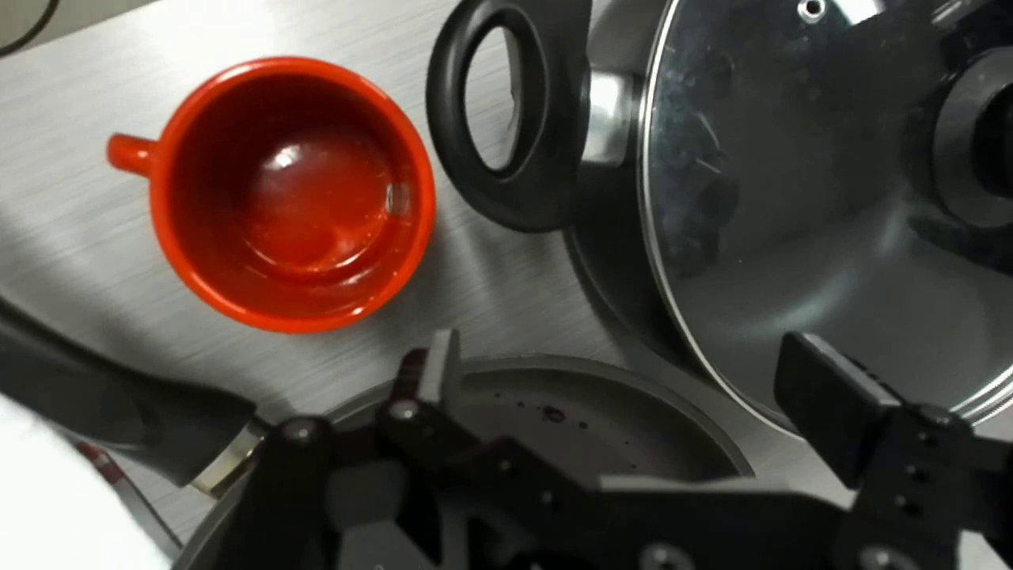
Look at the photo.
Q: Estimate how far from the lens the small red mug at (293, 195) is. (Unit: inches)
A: 10.5 inches
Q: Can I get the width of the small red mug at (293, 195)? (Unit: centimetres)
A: 9.1 centimetres
